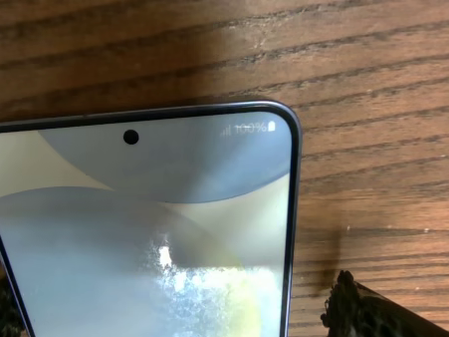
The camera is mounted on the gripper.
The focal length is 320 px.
the phone seen at (137, 199) range from camera: 0.08 m
finger alignment to the phone seen at (137, 199): left 0.01 m; up 0.03 m
